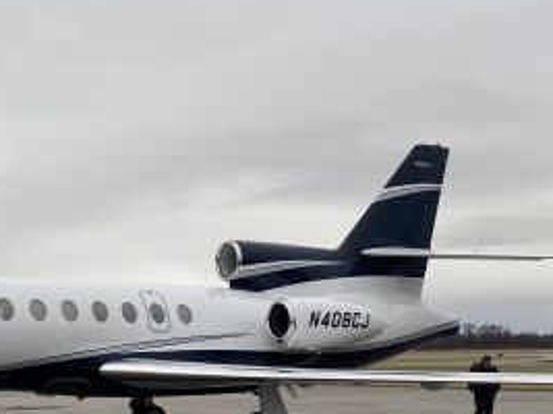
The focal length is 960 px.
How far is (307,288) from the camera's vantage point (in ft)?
74.9

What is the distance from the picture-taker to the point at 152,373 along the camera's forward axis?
58.9 feet

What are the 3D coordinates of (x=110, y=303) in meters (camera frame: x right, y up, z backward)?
(-3.32, -1.94, -18.88)

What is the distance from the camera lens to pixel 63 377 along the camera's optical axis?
58.2 feet

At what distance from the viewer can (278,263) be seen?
2272 centimetres

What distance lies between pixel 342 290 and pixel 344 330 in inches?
46.6

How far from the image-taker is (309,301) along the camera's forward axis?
2183 centimetres

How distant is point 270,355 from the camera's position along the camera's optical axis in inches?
845

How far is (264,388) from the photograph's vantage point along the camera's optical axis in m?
18.6

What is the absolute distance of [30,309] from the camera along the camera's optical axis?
17269 mm

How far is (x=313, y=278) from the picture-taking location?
2293 centimetres

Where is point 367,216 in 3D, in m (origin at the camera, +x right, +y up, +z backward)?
(2.15, -0.26, -23.61)

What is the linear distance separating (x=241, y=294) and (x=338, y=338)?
243cm

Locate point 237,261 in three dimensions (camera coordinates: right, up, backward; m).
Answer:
(-0.93, -1.30, -22.35)

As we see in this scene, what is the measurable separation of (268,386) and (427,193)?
7471 mm

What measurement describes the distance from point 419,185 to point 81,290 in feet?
29.8
